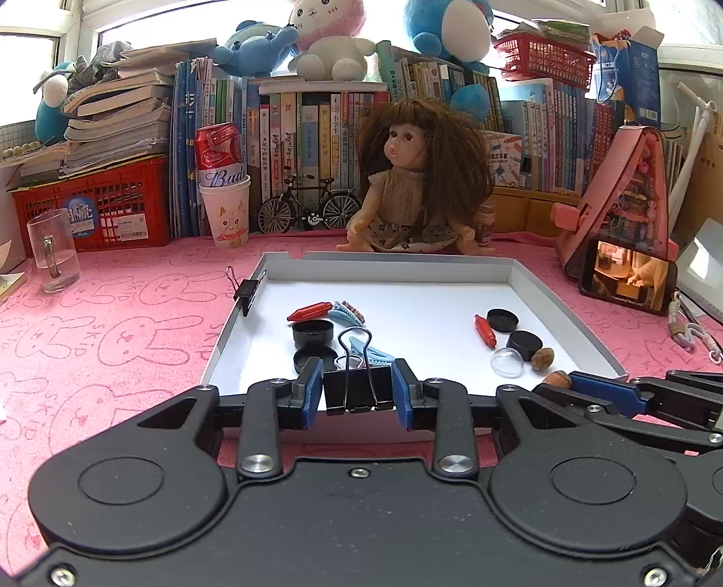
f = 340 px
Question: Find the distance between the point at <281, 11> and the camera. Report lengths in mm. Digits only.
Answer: 524

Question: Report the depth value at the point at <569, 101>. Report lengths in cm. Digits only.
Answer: 51.1

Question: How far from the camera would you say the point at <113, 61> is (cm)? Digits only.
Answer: 41.7

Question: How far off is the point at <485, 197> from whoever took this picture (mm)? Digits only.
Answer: 452

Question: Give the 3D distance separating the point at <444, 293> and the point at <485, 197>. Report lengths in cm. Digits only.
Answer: 18.3

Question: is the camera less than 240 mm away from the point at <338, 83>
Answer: no

